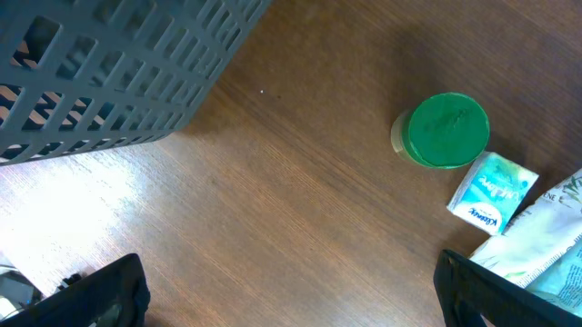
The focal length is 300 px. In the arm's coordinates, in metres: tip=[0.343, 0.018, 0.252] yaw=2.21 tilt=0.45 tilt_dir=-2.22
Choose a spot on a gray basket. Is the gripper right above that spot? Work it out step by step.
Gray basket: pixel (114, 63)
Spot straight below the gripper: (321, 188)
Error right in the image ~ -0.125 m
Error up in the image ~ 0.095 m
Image right, in the arm's axes = (cos(yaw), sin(yaw)) = (cos(2.21), sin(2.21)) = (-0.597, 0.803)
Image up, in the arm's axes = (-sin(yaw), cos(yaw)) = (-0.803, -0.597)
Move = error right * image right + error up * image up = -0.125 * (-0.597, 0.803) + 0.095 * (-0.803, -0.597) = (-0.002, -0.157) m
Goal = tip + move = (0.343, 0.018) + (-0.002, -0.157) = (0.341, -0.139) m
Distance to move = sqrt((-0.002)**2 + (-0.157)**2) = 0.157 m
Lined up (within 0.02 m)? 0.157 >= 0.02, so no
